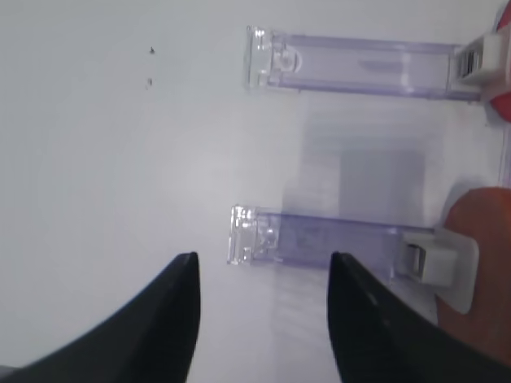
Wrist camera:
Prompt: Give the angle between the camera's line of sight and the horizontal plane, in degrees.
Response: 84

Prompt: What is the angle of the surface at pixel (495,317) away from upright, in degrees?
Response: 4

